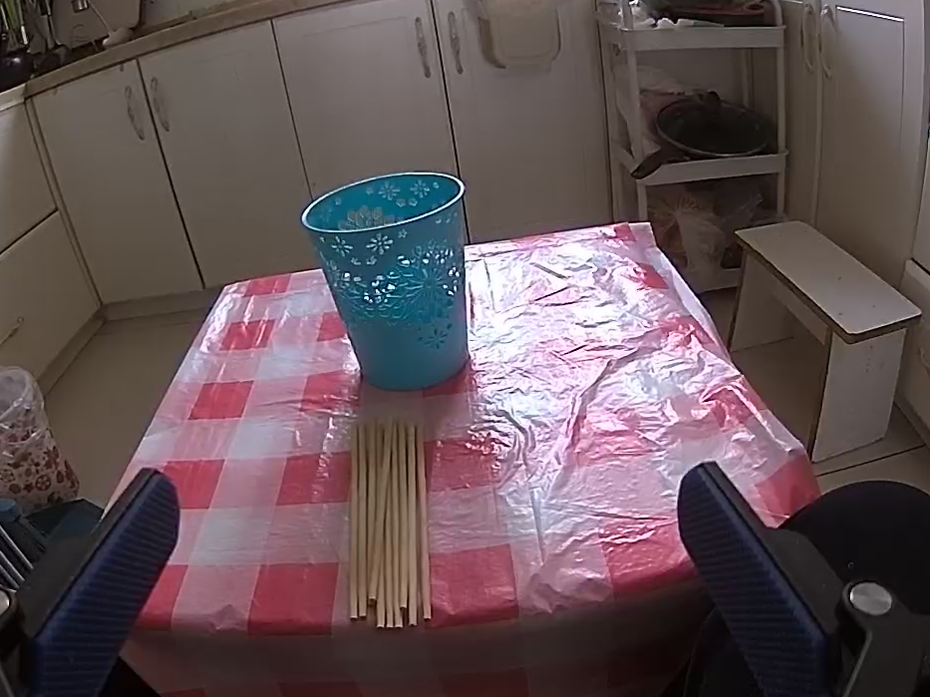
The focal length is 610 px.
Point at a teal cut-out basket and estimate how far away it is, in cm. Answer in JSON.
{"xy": [387, 235], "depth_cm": 44.4}
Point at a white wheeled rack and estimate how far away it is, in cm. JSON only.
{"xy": [630, 33], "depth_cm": 102.9}
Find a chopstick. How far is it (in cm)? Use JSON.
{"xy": [387, 452], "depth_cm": 45.2}
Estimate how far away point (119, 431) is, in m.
1.245
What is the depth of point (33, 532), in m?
0.706
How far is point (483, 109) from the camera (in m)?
1.364
